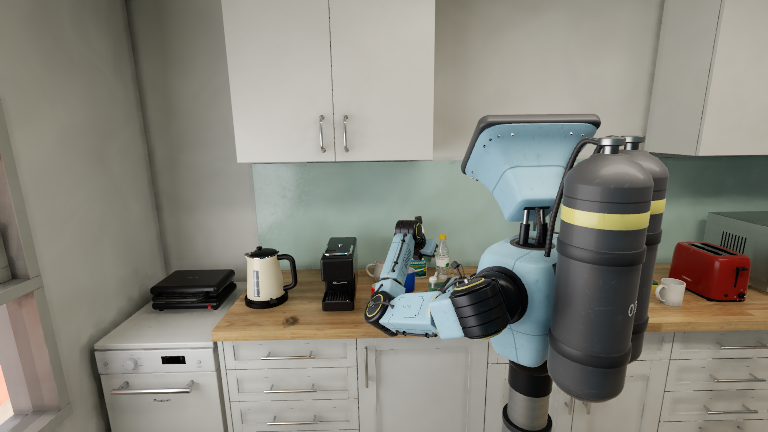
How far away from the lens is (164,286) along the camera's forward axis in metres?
1.649

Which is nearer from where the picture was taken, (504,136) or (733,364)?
(504,136)

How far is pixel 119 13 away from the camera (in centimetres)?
165.6

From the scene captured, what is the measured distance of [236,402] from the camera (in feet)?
4.908

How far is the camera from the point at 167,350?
1.424m

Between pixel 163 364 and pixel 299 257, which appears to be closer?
pixel 163 364

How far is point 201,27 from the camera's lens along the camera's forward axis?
172.3 centimetres

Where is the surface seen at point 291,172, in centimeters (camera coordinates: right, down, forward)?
(-45.8, -21.5, 186.9)

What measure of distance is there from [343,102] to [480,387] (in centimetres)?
125.4

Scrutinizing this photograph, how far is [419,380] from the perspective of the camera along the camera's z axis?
1.497 metres

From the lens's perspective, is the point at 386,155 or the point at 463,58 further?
the point at 463,58

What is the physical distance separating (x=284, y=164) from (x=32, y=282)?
1023 mm

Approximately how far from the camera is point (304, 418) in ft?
5.010

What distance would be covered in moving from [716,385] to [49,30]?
2.826 meters

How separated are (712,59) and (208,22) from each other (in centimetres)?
212.6

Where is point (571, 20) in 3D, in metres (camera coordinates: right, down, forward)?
(0.866, -0.903, 1.743)

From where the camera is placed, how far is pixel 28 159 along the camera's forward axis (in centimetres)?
121.3

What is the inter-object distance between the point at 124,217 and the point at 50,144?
44.8 centimetres

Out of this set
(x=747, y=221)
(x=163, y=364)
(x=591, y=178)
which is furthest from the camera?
(x=747, y=221)

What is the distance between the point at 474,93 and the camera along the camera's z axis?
180.8cm

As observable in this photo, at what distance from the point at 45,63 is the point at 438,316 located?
1.542 m

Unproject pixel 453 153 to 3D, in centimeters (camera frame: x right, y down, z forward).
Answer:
(34.4, -31.0, 186.9)

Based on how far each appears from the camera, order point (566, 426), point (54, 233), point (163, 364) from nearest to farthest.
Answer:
point (54, 233) < point (163, 364) < point (566, 426)
